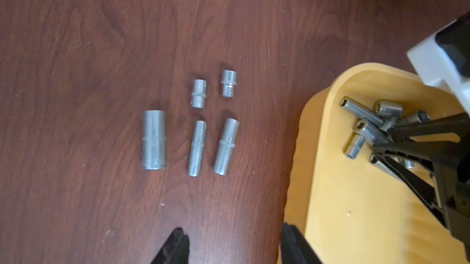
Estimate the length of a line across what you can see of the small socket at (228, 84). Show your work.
Physical size ≈ 2.4 cm
Edges: (228, 70), (228, 97)
Apparent size = 97 - 70 = 27 px
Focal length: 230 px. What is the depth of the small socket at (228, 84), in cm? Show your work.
Distance from the camera = focal length × physical size / apparent size = 230 × 2.4 / 27 = 20.4 cm
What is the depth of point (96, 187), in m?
0.20
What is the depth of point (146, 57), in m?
0.22
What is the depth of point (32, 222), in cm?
18.3
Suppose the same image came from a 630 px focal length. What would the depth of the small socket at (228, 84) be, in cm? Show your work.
Distance from the camera = focal length × physical size / apparent size = 630 × 2.4 / 27 = 56.0 cm
